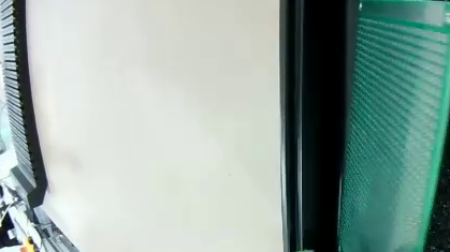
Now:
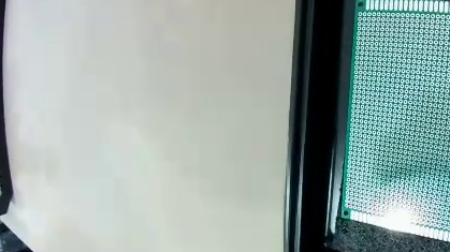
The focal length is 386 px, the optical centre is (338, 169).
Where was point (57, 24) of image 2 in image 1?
[69, 23]
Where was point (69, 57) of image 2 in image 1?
[82, 58]
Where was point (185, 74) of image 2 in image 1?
[187, 85]
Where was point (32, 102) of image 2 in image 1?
[56, 100]
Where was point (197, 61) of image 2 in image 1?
[197, 71]
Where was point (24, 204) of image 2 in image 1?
[57, 194]
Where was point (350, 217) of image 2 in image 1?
out of view
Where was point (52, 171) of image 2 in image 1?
[78, 168]
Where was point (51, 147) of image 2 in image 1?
[75, 146]
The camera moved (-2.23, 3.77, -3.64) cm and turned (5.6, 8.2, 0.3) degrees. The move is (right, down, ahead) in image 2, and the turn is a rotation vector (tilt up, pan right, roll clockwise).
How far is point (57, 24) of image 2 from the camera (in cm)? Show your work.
Match in image 1: (69, 23)
Lens distortion: too large to triangulate
Depth ~ 33.9 cm
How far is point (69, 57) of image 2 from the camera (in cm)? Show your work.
Match in image 1: (82, 58)
Lens distortion: too large to triangulate
Depth ~ 33.6 cm
